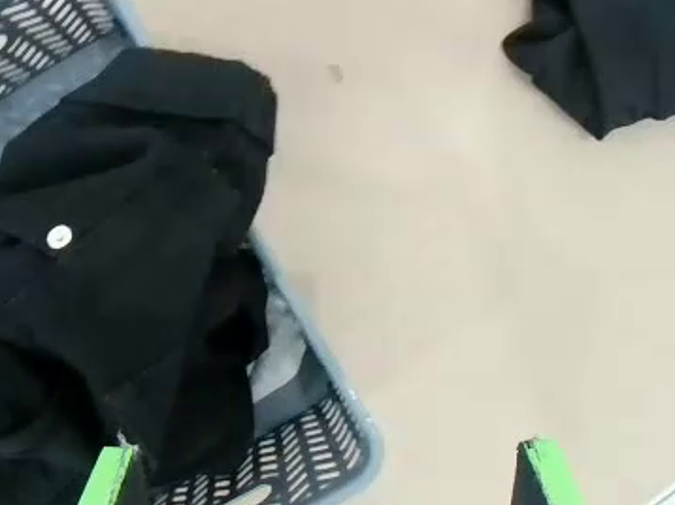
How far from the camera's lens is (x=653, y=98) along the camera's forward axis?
0.419m

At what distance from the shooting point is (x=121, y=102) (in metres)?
0.294

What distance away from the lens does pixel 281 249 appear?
439 millimetres

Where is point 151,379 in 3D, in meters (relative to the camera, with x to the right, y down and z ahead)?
(-0.072, 0.050, 0.256)

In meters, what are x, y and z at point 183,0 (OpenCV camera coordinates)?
(-0.099, -0.164, 0.416)

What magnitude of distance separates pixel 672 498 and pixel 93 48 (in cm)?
70.5

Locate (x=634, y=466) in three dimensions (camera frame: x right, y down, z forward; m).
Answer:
(0.234, 0.168, 0.486)

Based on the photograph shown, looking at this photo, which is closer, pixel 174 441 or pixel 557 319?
pixel 174 441

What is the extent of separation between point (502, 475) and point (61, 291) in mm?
364

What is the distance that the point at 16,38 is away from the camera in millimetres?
337

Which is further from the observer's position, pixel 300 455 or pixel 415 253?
pixel 415 253

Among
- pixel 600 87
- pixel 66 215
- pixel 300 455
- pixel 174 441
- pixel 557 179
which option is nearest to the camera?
pixel 66 215

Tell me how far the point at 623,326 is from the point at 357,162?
230 millimetres

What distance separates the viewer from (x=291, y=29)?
0.426m

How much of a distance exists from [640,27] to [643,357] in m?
0.240

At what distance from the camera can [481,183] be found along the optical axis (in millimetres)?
449

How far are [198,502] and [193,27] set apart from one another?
298mm

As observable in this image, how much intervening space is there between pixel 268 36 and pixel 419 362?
9.39 inches

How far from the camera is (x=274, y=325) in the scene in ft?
1.330

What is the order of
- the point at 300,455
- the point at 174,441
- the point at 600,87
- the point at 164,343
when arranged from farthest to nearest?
the point at 600,87
the point at 300,455
the point at 174,441
the point at 164,343

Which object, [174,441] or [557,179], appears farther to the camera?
[557,179]

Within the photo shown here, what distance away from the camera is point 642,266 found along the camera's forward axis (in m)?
0.469

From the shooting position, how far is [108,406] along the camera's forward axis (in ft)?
0.795
